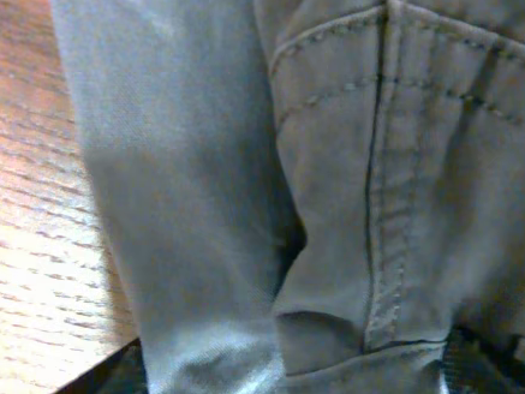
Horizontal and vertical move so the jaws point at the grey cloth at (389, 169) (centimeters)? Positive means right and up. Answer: [1.6, 4.8]
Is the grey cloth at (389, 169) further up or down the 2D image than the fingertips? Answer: up
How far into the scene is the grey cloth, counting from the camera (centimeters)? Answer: 7.1
